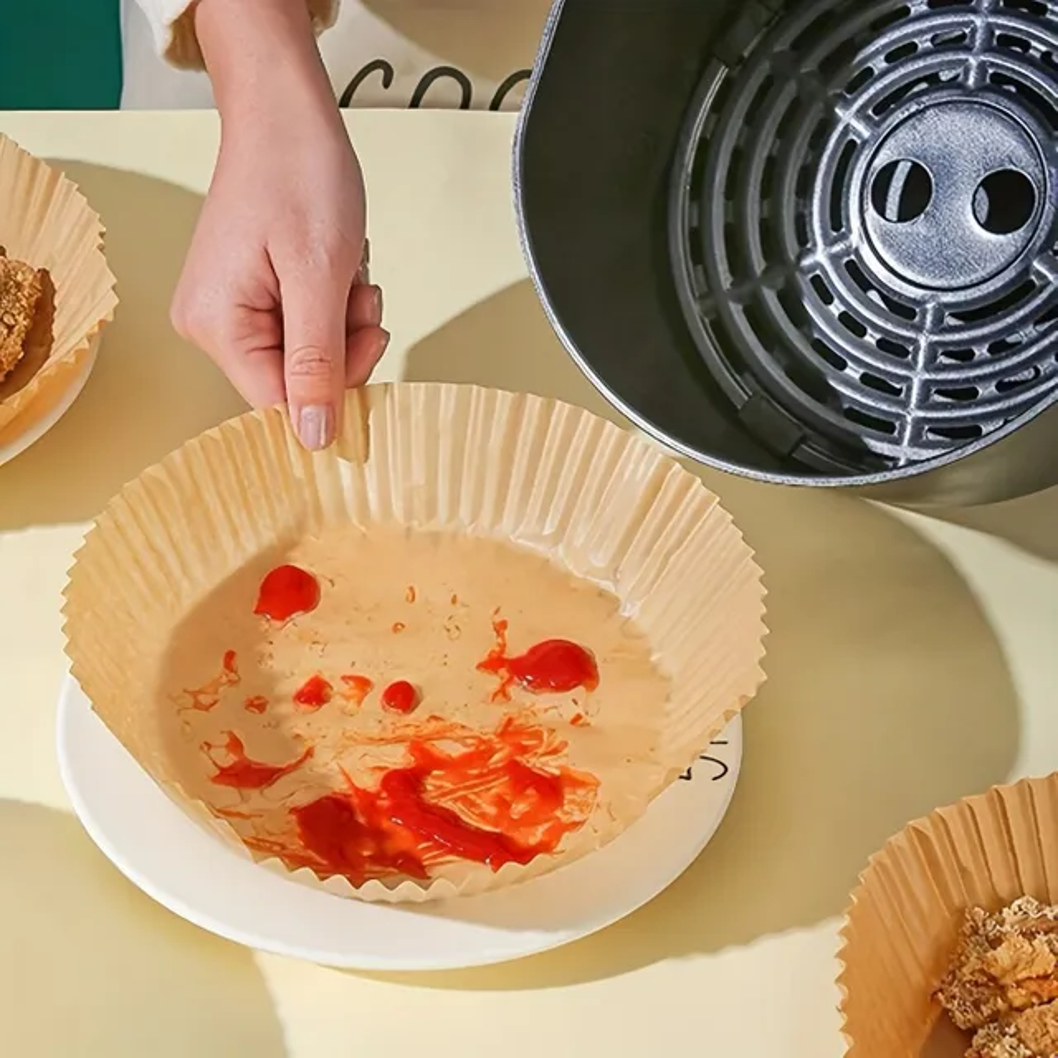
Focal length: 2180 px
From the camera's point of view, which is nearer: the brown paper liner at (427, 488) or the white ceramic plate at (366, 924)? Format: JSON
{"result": "white ceramic plate"}
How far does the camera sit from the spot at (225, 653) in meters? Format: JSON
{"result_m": 0.667}
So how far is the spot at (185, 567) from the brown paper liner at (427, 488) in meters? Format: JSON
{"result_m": 0.084}
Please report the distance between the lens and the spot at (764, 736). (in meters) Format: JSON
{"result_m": 0.677}
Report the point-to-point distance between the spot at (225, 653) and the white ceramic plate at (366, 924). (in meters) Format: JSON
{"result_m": 0.106}
